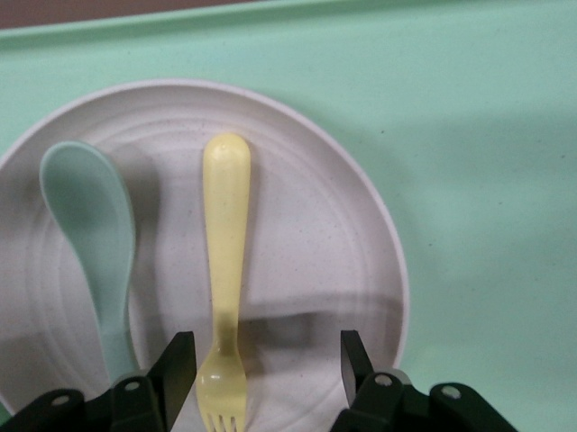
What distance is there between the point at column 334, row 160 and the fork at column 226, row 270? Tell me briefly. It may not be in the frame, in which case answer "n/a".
7 cm or so.
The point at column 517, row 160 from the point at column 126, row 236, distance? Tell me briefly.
Best guess: 19 cm.
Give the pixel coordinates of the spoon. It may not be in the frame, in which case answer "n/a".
column 91, row 234
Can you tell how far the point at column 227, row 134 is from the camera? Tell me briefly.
16 cm from the camera.
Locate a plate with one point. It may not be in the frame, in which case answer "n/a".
column 315, row 243
